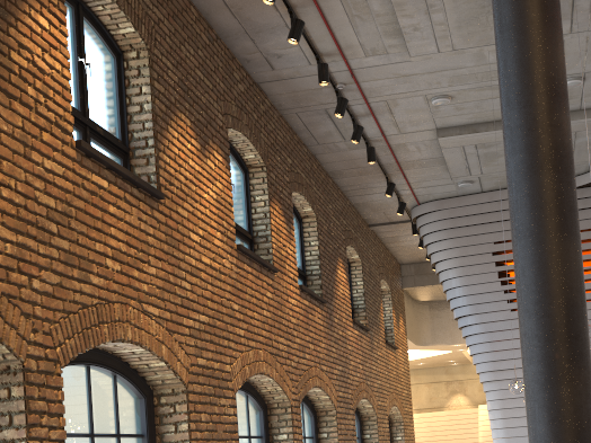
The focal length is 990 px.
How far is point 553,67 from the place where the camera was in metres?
5.58

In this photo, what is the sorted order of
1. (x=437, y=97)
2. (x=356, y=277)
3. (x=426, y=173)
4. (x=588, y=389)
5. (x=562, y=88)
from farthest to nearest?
(x=356, y=277)
(x=426, y=173)
(x=437, y=97)
(x=562, y=88)
(x=588, y=389)

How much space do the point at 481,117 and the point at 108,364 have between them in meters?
8.06

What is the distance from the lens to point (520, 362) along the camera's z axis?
17934mm

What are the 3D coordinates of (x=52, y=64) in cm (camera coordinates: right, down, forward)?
(-164, -104, 717)

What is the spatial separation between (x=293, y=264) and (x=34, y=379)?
7.47 meters

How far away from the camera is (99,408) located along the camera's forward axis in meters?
7.89

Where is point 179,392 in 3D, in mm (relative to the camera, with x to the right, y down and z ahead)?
(-1036, 1517, 8819)

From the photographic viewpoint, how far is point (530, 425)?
17.2ft

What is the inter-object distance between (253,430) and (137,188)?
455cm

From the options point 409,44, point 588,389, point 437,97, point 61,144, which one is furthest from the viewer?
point 437,97

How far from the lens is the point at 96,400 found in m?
7.85

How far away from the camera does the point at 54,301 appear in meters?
6.62

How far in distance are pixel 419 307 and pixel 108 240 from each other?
2392 cm

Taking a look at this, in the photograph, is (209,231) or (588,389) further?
(209,231)

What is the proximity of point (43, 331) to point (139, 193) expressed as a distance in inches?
86.0

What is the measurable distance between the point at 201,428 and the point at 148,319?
4.59 ft

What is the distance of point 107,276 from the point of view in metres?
7.51

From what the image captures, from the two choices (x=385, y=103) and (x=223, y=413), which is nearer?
(x=223, y=413)

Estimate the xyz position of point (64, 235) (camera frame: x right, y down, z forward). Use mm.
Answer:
(-1558, 104, 6928)

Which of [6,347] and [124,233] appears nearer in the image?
[6,347]

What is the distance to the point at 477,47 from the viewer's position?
11692 millimetres

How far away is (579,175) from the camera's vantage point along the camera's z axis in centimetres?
1776
